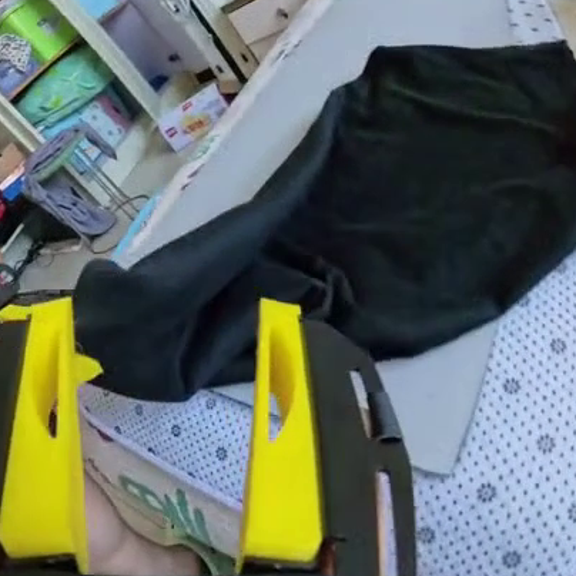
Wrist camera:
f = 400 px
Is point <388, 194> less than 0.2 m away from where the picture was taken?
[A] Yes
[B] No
B
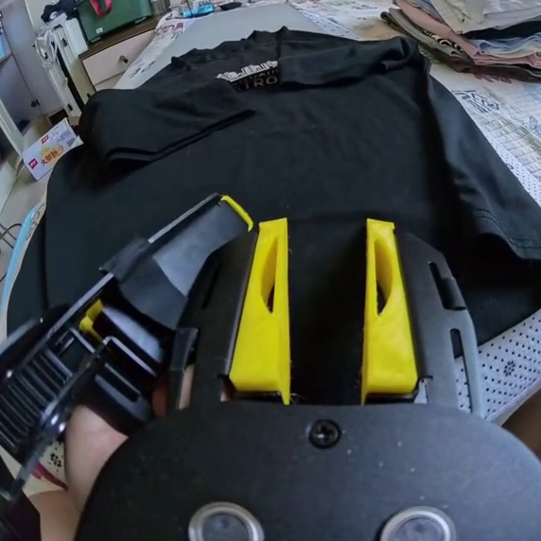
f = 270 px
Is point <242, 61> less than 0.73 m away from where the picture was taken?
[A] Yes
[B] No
A
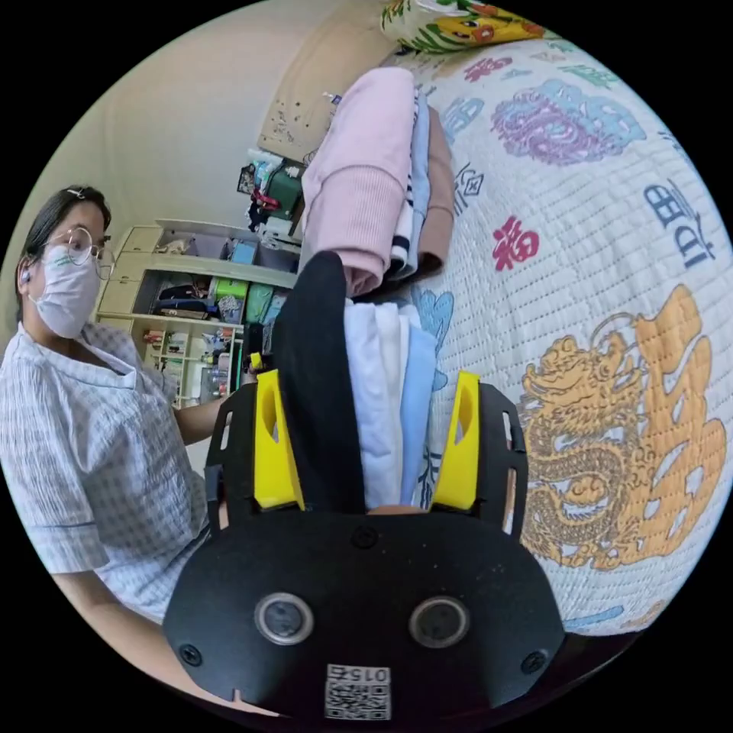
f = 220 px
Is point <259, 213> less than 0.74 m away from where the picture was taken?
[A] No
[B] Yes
A
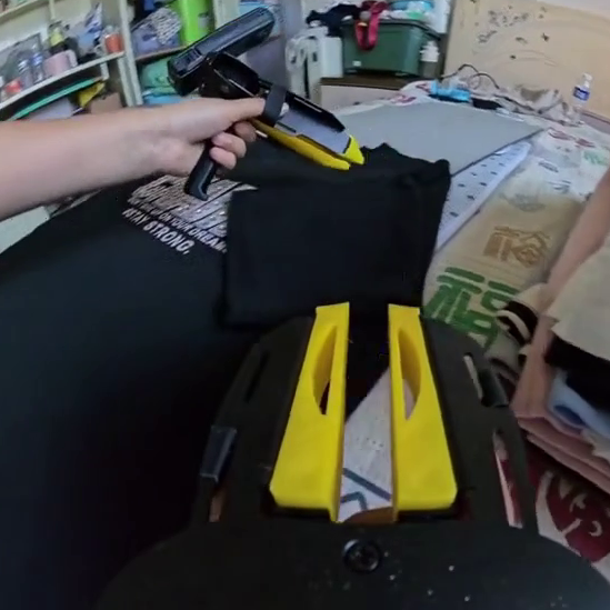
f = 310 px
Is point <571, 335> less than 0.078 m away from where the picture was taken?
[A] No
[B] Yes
A
